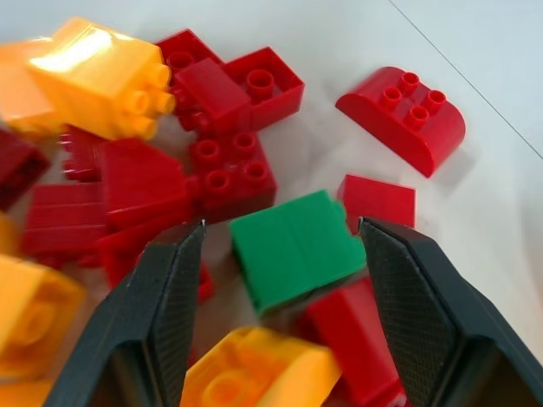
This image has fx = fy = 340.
lens-to-surface at 344,242 distance: 11.9 cm
distance from camera to the surface at 533,196: 16.2 cm
the surface at 364,207 range from camera: 13.6 cm
distance from camera to the surface at 382,73: 16.9 cm
estimated depth of the surface at 343,212: 12.7 cm
the surface at 533,196 / the surface at 136,60 distance: 18.3 cm
